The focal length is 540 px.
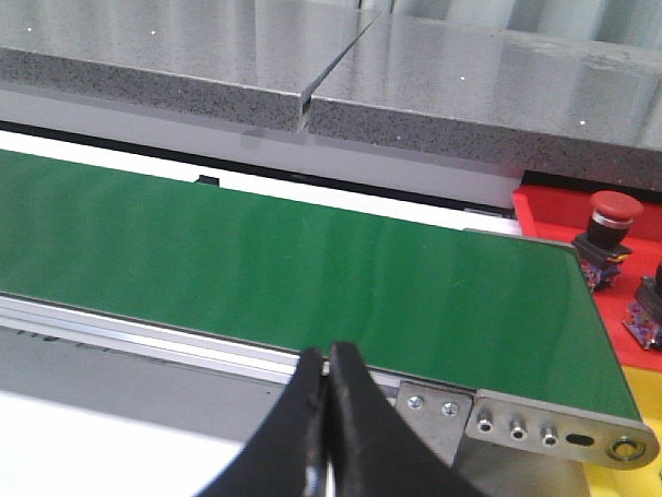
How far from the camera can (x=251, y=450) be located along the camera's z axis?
0.075 metres

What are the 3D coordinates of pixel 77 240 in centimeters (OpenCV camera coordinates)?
(-14.8, -0.4, 31.4)

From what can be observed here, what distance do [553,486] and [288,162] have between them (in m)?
0.393

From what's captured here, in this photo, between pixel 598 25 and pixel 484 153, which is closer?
pixel 484 153

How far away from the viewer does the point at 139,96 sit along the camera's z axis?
0.547 meters

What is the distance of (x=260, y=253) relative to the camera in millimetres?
321

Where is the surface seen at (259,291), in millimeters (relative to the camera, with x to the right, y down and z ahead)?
(-39, 23, 290)

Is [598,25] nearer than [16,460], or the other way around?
[16,460]

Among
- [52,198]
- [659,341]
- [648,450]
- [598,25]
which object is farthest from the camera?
[598,25]

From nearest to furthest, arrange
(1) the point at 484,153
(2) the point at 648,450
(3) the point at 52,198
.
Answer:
(2) the point at 648,450
(3) the point at 52,198
(1) the point at 484,153

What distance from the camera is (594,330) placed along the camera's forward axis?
11.73 inches

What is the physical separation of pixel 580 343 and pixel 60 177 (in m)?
0.347

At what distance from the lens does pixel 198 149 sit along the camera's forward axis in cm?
58.3

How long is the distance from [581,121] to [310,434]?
53.6 cm

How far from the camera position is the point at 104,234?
322mm

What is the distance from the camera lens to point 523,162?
50.9cm

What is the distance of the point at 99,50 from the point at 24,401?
413 millimetres

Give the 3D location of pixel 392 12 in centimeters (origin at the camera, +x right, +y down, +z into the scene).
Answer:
(12.3, -46.9, 107.3)

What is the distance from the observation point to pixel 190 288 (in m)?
0.285

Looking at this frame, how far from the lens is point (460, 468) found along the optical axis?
28.6cm

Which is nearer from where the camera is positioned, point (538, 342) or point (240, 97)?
point (538, 342)

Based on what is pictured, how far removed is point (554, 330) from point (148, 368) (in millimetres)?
229

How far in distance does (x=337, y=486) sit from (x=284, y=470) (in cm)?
2.4
